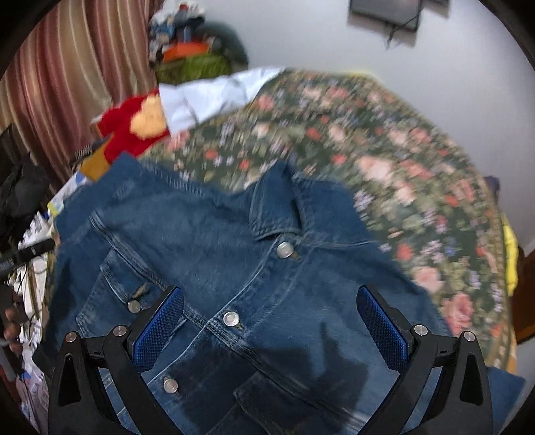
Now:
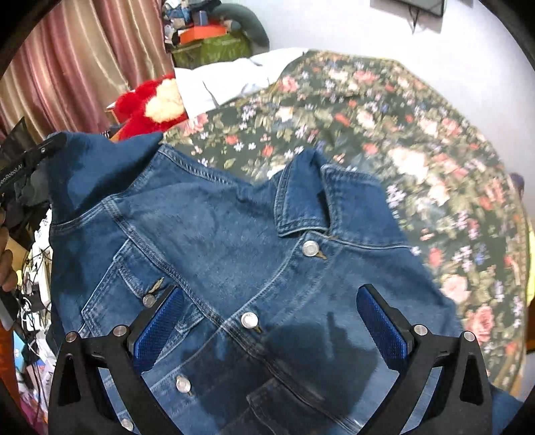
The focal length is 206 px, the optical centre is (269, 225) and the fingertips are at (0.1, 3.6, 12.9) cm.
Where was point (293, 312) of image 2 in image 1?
[271, 309]
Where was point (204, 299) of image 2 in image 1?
[185, 302]
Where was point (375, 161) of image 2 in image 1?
[343, 170]
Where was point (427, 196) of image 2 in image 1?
[394, 198]
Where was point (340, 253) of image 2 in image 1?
[313, 252]
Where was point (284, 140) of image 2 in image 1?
[259, 154]
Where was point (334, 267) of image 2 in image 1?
[308, 265]
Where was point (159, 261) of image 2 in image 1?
[142, 267]
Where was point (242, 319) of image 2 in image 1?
[224, 318]
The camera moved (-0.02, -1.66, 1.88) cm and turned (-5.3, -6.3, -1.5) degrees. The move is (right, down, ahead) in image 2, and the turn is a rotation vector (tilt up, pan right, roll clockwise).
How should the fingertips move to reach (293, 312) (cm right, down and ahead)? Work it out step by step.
In image 1: (271, 309)
Lens distortion: small
With the camera's turn undone = (271, 309) rotated by (5.3, 6.3, 1.5) degrees = (291, 288)
Disparity in y = 288 - 312 = -24 px
Pixels from centre = 288 - 225 = 63 px
Depth = (focal length * move down - pixels from centre * move ahead) / disparity = (206 * (-1.66) - 63 * 1.88) / (-24) = (-341.96 - 118.44) / (-24) = -460.4 / (-24) = 19.2 cm
Right of the camera ≈ 2.4 cm
Down from the camera ≈ 8.7 cm
Offset = (right, down, depth) - fingertips = (2.4, 8.7, 19.2) - (0.1, 3.6, 12.9) = (2.3, 5.1, 6.3) cm
Is that point where the fingertips would close? no
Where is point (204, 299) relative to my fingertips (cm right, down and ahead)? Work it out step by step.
In image 1: (185, 302)
Lens distortion: large, but it has little effect on this depth
With the camera's turn undone = (185, 302) rotated by (5.3, 6.3, 1.5) degrees = (211, 277)
Disparity in y = 277 - 299 = -22 px
Pixels from centre = 277 - 225 = 52 px
Depth = (focal length * move down - pixels from centre * move ahead) / disparity = (206 * (-1.66) - 52 * 1.88) / (-22) = (-341.96 - 97.76) / (-22) = -439.72 / (-22) = 20.0 cm
Right of the camera ≈ -6.9 cm
Down from the camera ≈ 7.8 cm
Offset = (right, down, depth) - fingertips = (-6.9, 7.8, 20.0) - (0.1, 3.6, 12.9) = (-7.0, 4.2, 7.1) cm
Is that point where the fingertips would close? no
